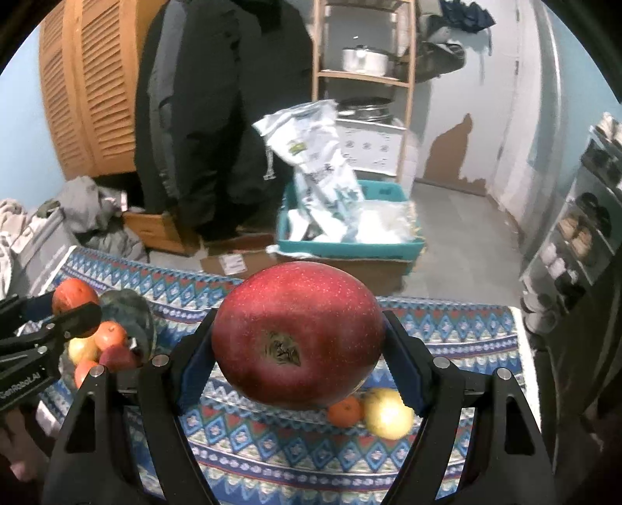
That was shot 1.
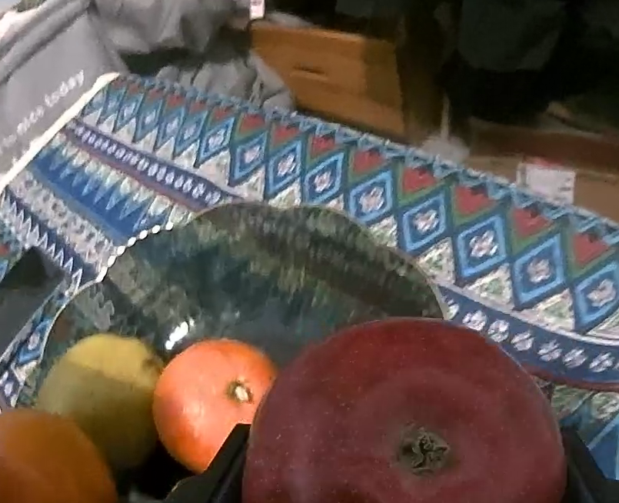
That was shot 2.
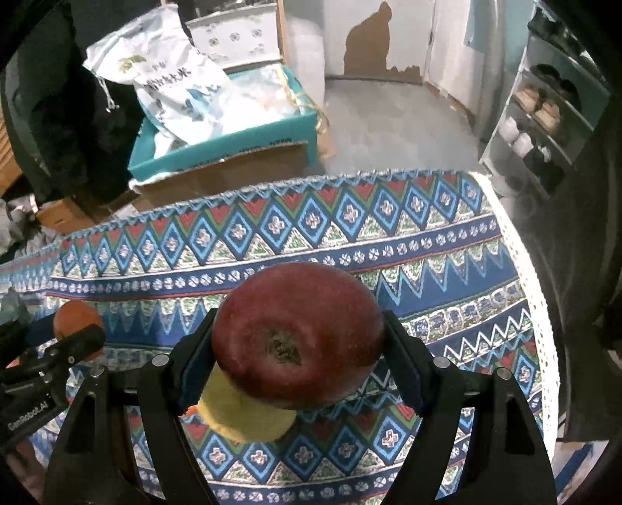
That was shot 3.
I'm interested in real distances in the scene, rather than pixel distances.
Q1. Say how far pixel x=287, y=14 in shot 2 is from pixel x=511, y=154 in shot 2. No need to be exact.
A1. approx. 52 centimetres

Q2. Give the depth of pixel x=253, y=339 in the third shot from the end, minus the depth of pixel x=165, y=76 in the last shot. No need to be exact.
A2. -24 centimetres

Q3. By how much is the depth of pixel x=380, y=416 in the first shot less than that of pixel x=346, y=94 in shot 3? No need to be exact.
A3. 87 centimetres

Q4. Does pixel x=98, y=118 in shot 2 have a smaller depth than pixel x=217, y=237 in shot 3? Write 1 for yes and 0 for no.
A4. 0

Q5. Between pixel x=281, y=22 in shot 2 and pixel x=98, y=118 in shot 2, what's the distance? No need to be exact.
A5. approx. 50 centimetres

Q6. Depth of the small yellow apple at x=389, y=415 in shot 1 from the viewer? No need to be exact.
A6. approx. 22 centimetres

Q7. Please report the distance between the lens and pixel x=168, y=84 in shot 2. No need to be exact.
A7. approx. 43 centimetres

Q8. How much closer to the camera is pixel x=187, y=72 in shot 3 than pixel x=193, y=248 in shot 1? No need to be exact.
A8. 60 centimetres

